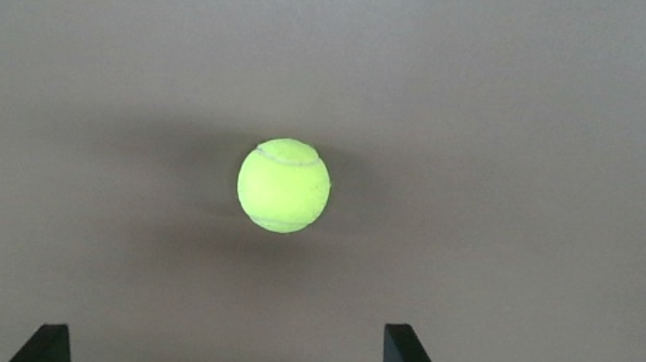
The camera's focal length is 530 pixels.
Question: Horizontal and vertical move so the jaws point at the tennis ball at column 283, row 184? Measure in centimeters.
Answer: right 2.4 cm, then up 1.0 cm

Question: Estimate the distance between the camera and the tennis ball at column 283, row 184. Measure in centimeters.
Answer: 35.9 cm

